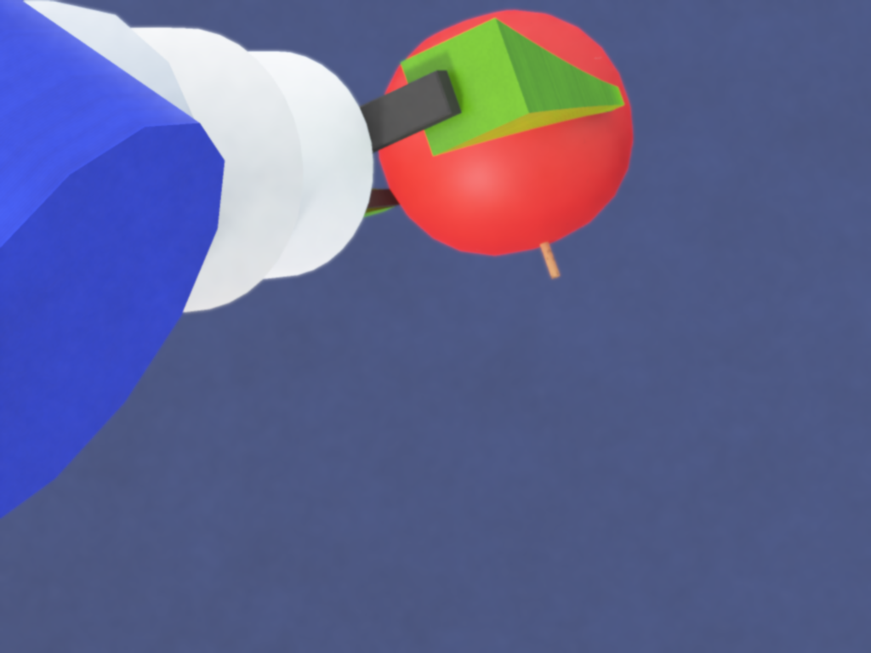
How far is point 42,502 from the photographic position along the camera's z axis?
1.983m

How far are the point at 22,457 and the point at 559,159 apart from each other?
0.253m

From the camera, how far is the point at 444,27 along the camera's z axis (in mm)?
2132

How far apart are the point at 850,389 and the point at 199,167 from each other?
1.353 metres

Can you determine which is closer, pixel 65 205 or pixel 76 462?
pixel 65 205

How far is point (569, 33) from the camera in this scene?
928 mm

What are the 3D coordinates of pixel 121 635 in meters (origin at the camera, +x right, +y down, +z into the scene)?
(-0.183, 0.180, 1.943)

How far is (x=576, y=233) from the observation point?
2.061 metres

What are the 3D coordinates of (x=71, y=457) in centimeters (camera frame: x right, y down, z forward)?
(-7.9, 2.8, 72.5)

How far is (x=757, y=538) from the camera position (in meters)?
1.965

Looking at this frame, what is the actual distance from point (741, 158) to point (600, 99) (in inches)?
47.28

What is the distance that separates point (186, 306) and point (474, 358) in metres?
1.244

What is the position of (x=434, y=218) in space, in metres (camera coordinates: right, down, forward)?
(0.000, -0.030, 0.927)

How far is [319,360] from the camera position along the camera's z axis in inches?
79.66

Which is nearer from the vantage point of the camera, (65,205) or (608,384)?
(65,205)

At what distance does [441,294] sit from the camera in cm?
204.3

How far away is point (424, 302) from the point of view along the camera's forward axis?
2.041 metres

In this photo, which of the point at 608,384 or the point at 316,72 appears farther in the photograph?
the point at 608,384

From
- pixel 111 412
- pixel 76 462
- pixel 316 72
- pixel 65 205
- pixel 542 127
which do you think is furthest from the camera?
pixel 76 462

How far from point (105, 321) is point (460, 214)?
0.237 meters

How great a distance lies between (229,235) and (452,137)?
0.083 metres

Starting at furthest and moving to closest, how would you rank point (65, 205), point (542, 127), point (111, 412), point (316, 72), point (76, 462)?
point (76, 462)
point (542, 127)
point (316, 72)
point (111, 412)
point (65, 205)

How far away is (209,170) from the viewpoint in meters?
0.697
